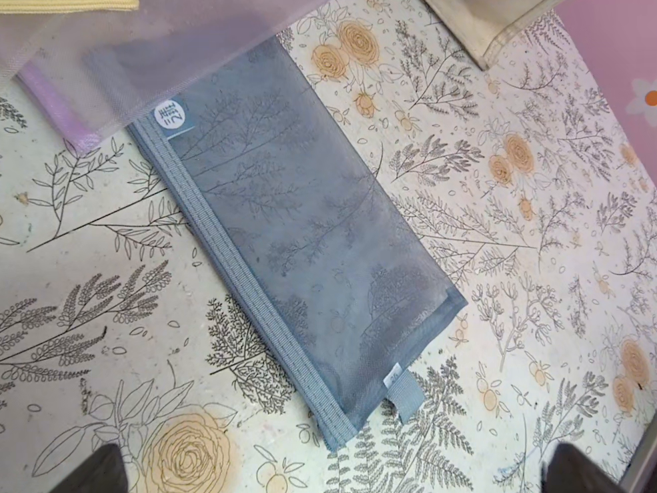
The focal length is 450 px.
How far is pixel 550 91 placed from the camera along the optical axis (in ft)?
1.516

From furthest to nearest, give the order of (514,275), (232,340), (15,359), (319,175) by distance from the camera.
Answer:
(514,275) > (319,175) > (232,340) > (15,359)

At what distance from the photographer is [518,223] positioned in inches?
14.38

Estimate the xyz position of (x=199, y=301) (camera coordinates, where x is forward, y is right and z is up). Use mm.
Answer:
(225, -63, -24)

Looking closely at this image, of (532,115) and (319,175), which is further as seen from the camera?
(532,115)

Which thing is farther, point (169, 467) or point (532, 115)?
point (532, 115)

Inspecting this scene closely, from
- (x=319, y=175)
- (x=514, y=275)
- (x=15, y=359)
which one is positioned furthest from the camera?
(x=514, y=275)

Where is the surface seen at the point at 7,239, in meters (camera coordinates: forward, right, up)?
(0.193, -0.134, 0.004)

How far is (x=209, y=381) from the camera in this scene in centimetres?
21.7

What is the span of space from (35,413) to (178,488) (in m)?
0.063

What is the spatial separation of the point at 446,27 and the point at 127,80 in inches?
11.66

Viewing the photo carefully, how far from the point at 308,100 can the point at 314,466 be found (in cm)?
20.3

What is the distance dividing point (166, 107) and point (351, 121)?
0.409 feet

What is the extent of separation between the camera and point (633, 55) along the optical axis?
0.526 metres

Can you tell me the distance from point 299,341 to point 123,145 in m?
0.131

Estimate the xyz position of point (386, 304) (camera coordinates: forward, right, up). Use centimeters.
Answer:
(27.8, 3.6, -3.2)

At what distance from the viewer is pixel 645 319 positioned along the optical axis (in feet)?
1.368

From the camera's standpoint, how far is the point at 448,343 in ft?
0.959

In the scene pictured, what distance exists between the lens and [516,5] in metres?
0.369

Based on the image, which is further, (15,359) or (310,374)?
(310,374)

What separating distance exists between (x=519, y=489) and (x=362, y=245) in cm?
17.2

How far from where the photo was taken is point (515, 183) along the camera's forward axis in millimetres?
381

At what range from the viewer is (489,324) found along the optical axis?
315mm
